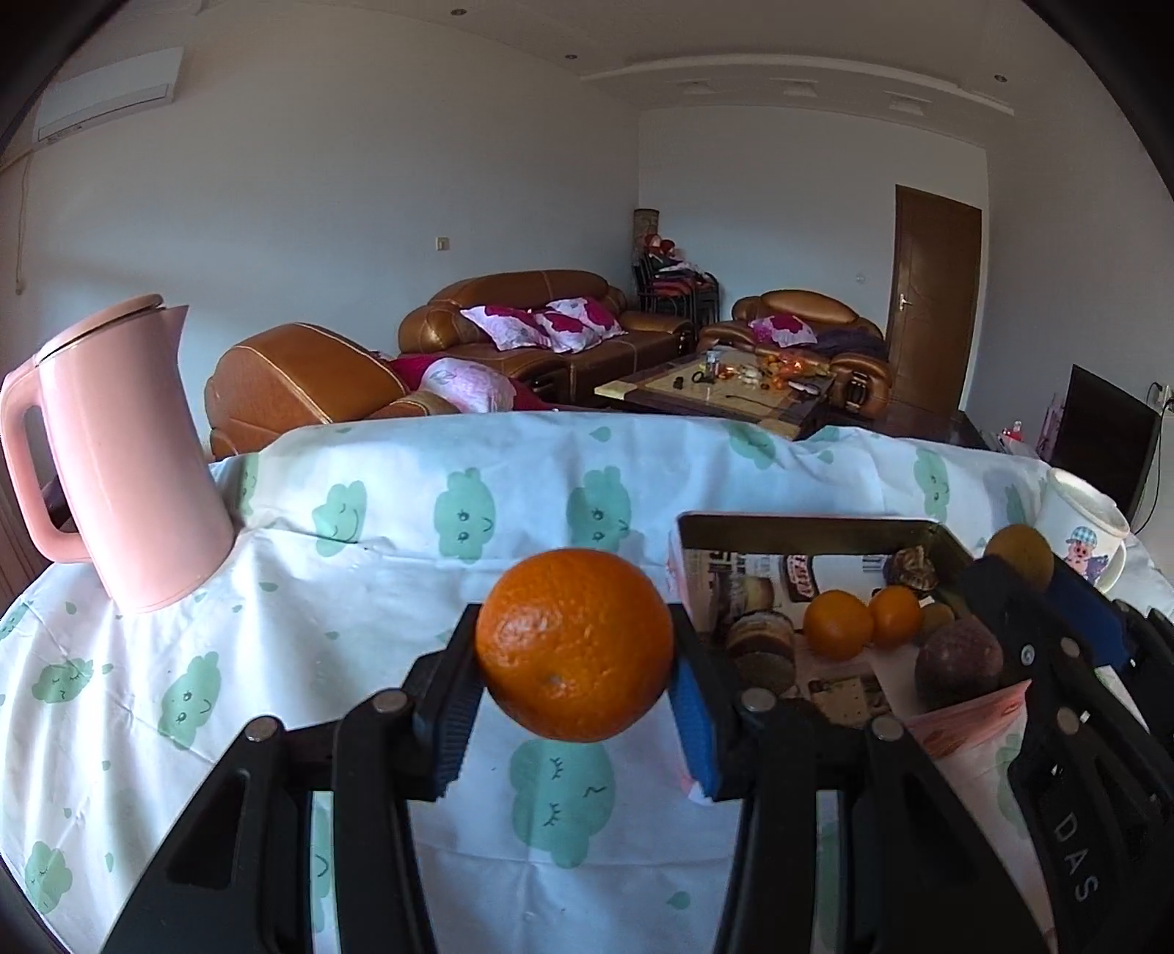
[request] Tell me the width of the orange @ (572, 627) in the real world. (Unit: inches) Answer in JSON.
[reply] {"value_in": 1.7}
